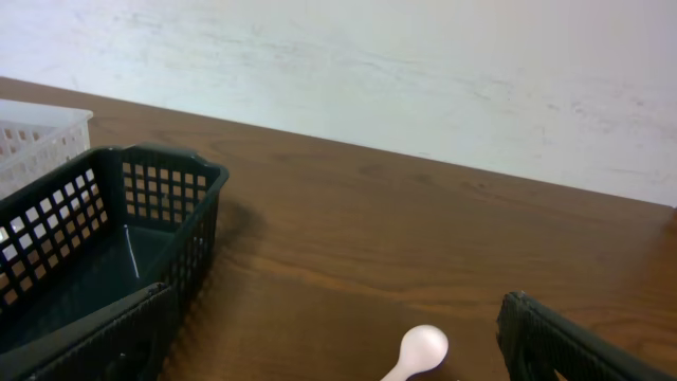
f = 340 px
In the camera's picture, would you move the gripper up or down to point at the white spoon? -> Go down.
Is the white spoon sitting left or right of the fingertips? -> right
Depth to the black container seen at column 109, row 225, please. -> Roughly 329 millimeters from the viewpoint.
The white basket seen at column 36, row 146 sideways from the fingers: how far? -> Estimate: 262 millimeters to the left.
